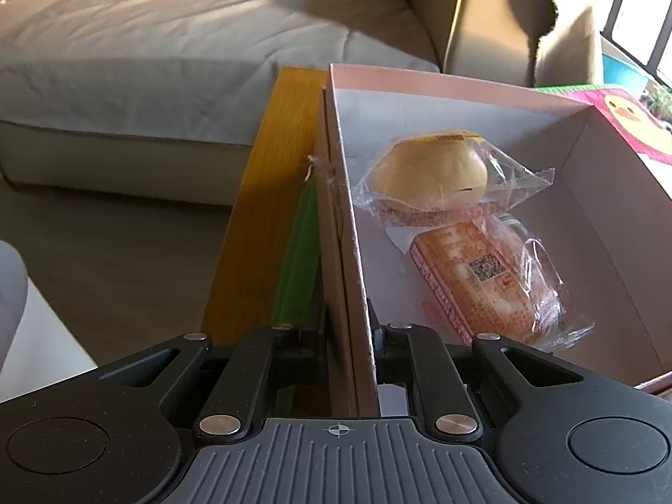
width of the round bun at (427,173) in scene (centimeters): 4
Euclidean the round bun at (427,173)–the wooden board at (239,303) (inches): 4
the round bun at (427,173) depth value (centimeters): 19
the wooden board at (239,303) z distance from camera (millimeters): 191
